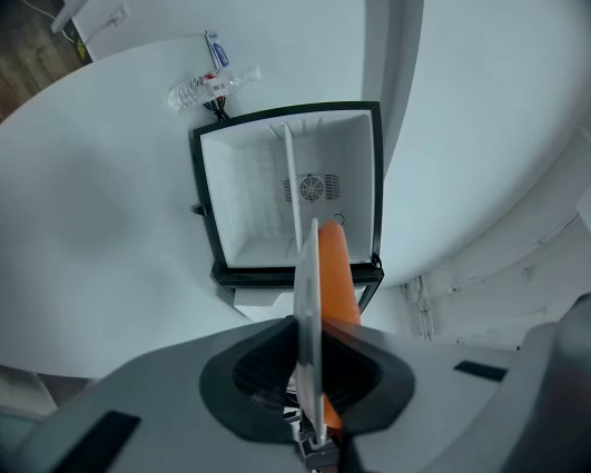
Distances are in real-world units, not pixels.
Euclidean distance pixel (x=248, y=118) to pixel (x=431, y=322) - 132.6 inches
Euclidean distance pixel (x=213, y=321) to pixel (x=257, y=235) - 13.0 inches
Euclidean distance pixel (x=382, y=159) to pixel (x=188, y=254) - 20.2 inches
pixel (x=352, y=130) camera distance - 15.8 inches
